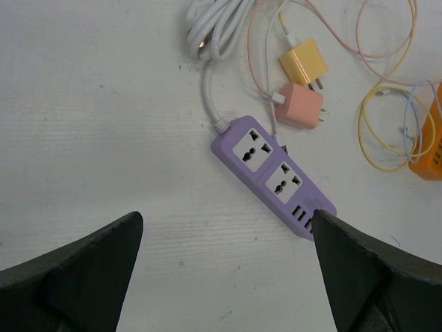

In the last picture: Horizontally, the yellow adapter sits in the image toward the right.
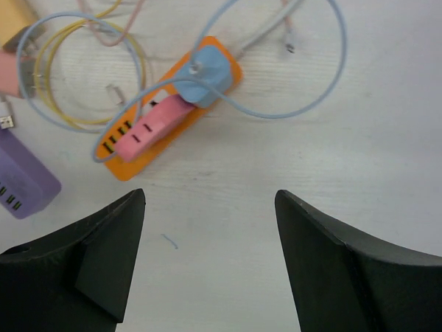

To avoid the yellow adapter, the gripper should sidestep right.
